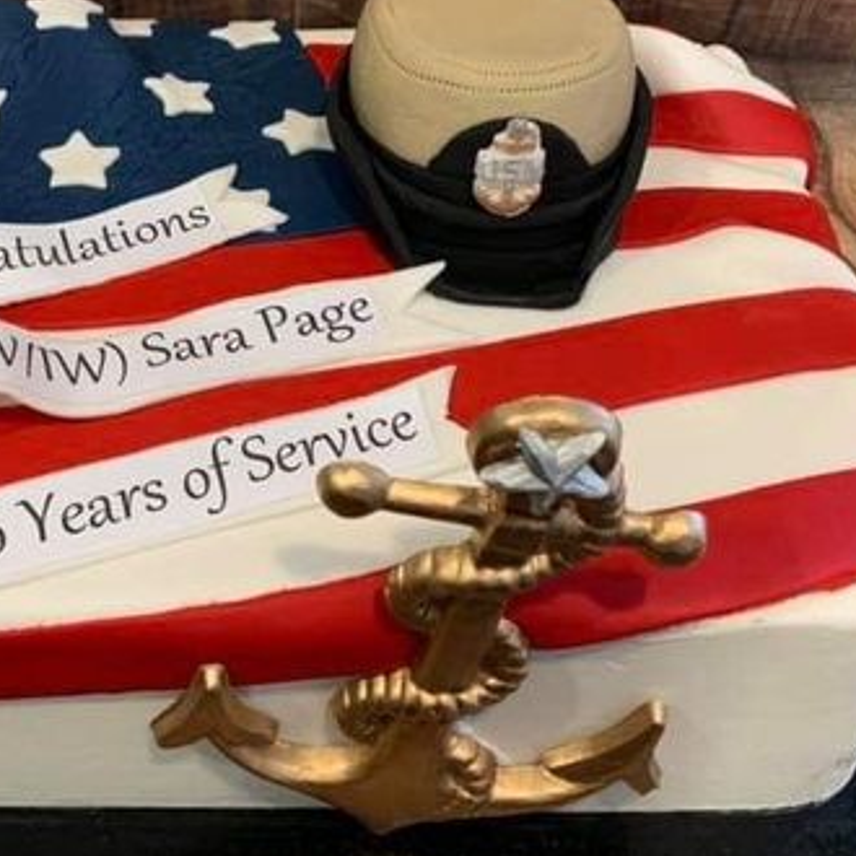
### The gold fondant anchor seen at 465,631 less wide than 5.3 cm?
no

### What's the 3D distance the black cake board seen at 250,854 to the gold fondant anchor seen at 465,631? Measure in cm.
11.6 cm

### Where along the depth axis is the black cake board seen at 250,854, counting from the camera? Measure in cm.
63.4 cm

